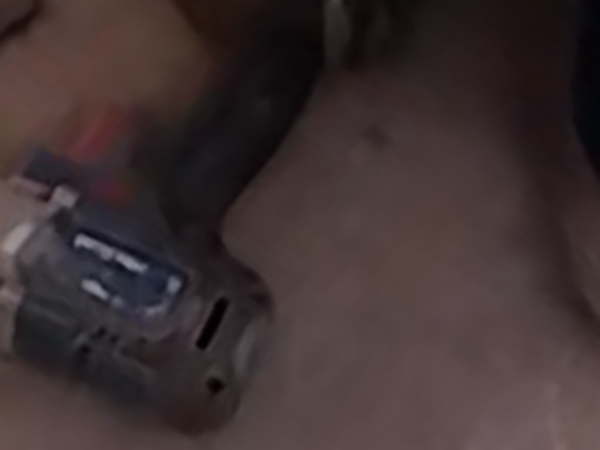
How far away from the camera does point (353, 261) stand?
57.2 cm

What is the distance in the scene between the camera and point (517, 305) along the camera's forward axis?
57.7 cm

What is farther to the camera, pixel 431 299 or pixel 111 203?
pixel 431 299

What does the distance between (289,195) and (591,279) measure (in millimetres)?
115

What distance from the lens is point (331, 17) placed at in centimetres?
55.8

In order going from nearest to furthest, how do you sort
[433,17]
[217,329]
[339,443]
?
[217,329], [339,443], [433,17]

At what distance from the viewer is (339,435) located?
1.805 feet

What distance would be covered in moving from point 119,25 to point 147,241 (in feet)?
0.47

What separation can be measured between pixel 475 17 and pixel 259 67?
0.12 metres

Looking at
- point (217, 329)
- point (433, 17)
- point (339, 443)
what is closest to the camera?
point (217, 329)

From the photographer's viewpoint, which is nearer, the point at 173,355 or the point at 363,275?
the point at 173,355

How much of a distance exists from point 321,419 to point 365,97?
13.2 centimetres

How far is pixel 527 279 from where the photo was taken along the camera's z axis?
582mm

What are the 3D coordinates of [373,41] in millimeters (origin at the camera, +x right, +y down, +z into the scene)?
(29, -74, 605)

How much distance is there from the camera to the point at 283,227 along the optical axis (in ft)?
1.86

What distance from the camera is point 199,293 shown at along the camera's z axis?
0.50m

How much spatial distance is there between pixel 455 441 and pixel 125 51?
206mm

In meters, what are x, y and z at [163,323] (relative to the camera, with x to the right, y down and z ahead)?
(-0.045, 0.032, 0.495)

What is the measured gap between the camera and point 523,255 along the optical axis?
58.7 cm

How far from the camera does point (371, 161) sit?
590 mm

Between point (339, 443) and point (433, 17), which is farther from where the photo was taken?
point (433, 17)

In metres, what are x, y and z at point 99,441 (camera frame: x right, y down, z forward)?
(-0.072, 0.077, 0.536)
